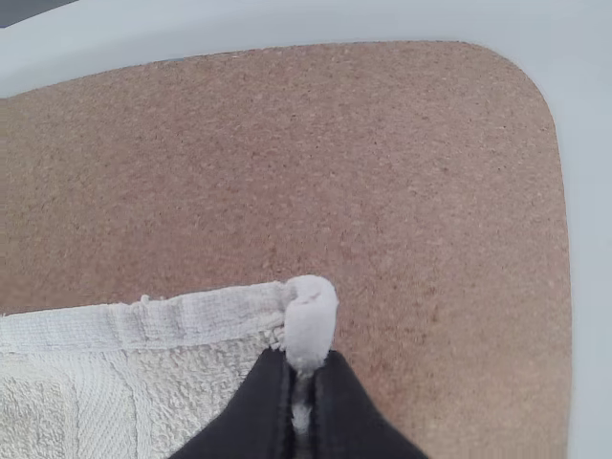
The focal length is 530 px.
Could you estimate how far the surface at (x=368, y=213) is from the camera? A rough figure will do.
195 millimeters
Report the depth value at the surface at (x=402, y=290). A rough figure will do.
190 millimeters
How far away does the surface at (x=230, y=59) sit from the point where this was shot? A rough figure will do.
206 millimeters
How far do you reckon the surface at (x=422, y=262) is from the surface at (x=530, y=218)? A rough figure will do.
47 millimeters
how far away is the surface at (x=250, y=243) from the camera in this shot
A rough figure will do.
198 millimeters
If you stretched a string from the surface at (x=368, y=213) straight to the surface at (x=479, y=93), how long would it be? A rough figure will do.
68 millimeters
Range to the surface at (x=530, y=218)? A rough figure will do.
189 millimeters
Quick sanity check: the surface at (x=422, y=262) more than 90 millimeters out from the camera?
yes
